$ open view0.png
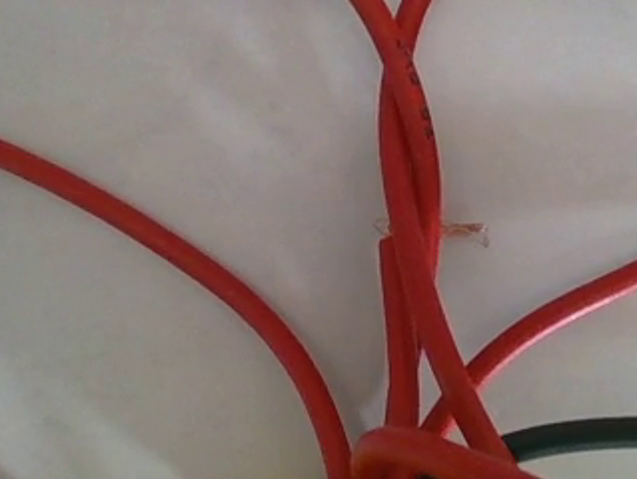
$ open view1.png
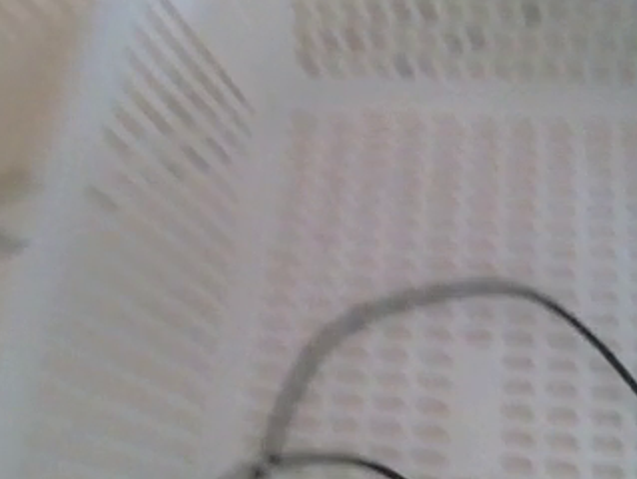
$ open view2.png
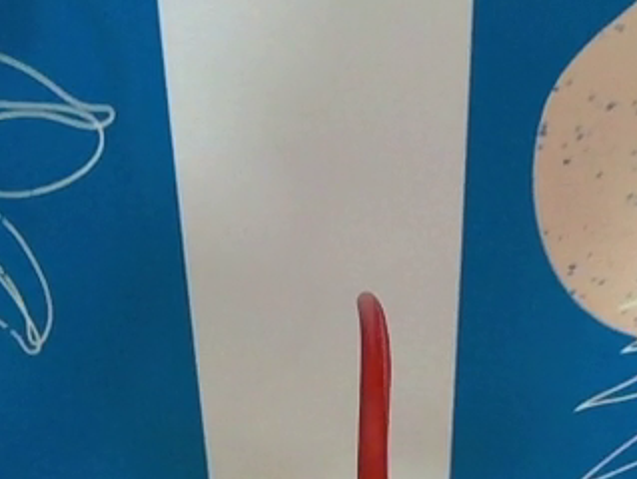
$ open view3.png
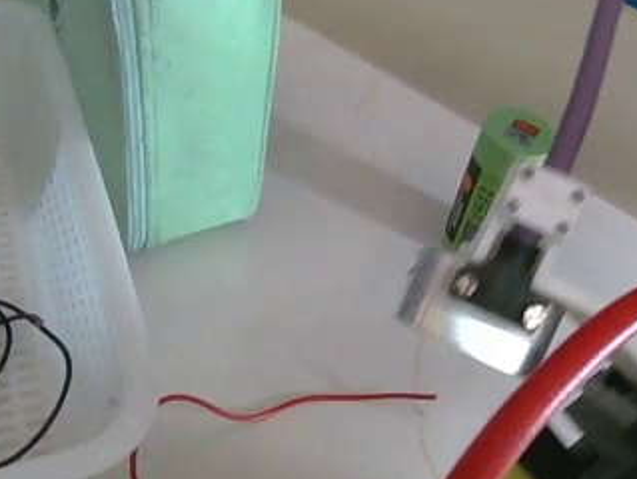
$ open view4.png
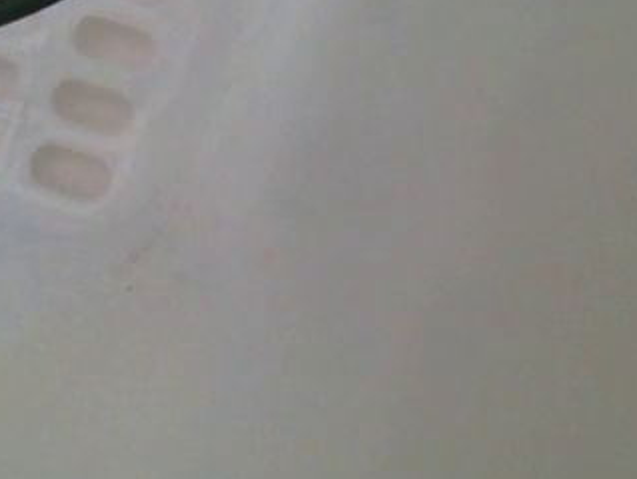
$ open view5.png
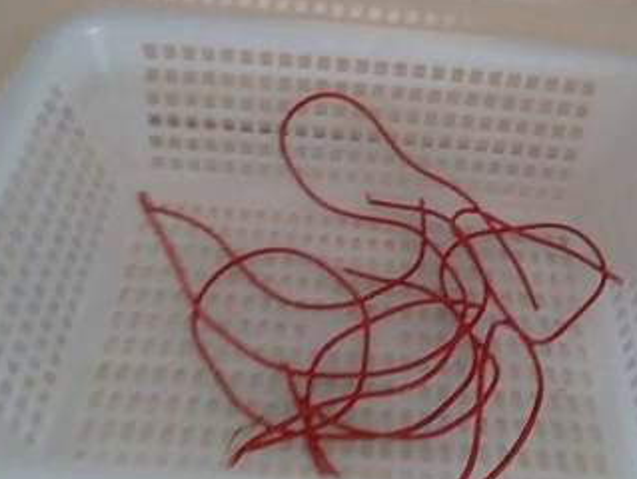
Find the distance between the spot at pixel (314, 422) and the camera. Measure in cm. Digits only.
38.0
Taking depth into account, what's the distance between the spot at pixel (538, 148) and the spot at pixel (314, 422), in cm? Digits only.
20.4
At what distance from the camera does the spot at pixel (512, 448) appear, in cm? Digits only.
37.5
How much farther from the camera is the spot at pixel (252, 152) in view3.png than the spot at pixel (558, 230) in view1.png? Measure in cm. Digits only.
17.4
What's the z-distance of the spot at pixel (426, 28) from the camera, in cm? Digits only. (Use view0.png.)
9.4
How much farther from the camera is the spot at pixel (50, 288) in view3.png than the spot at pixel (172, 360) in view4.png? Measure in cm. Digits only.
35.9
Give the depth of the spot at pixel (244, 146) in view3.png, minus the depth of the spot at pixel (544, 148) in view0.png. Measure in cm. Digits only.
38.2
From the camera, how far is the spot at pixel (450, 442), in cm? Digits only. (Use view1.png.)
28.1
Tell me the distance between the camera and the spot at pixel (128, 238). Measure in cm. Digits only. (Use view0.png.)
9.7
